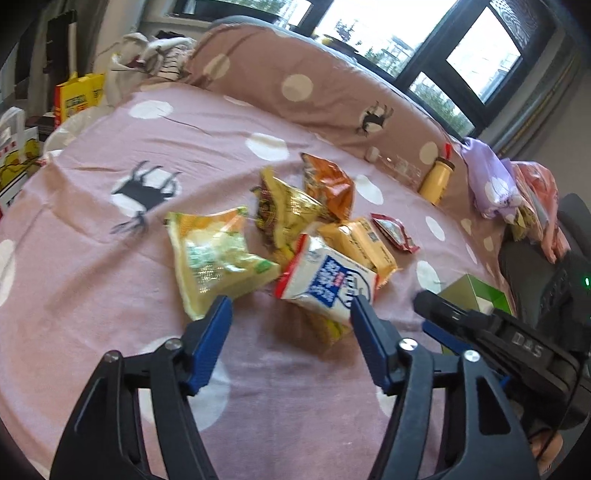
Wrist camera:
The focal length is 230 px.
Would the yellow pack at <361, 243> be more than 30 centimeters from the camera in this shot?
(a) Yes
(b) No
(b) No
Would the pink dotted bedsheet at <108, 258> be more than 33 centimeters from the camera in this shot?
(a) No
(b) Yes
(a) No
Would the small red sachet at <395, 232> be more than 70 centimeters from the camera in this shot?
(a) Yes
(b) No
(b) No
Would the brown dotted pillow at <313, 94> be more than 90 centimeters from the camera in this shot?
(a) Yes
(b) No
(b) No
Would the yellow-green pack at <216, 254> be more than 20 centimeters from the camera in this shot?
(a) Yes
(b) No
(b) No
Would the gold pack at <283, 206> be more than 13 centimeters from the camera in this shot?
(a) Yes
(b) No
(a) Yes
